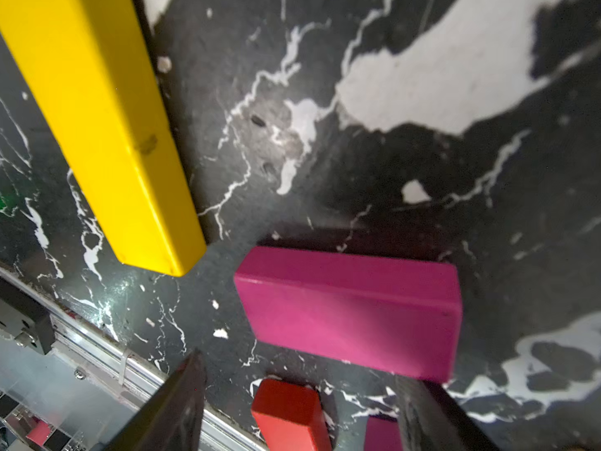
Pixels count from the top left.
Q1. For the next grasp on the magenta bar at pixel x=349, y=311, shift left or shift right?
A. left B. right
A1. B

